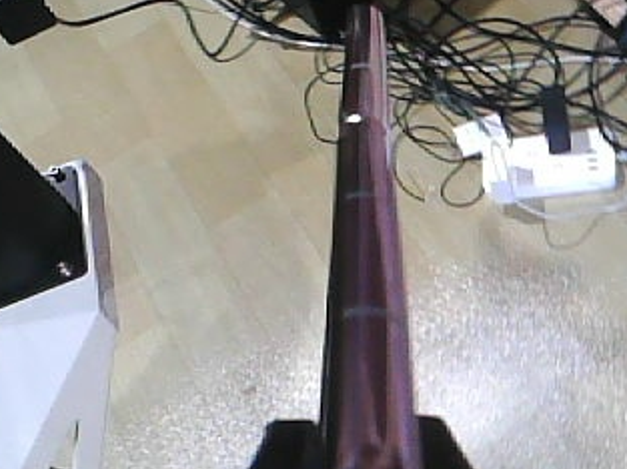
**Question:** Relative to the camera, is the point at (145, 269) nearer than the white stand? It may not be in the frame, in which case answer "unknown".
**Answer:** Nope.

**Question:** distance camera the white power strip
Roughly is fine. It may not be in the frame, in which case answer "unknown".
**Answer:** About 136 centimeters.

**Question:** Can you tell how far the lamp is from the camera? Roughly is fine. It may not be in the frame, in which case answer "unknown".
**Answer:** unknown

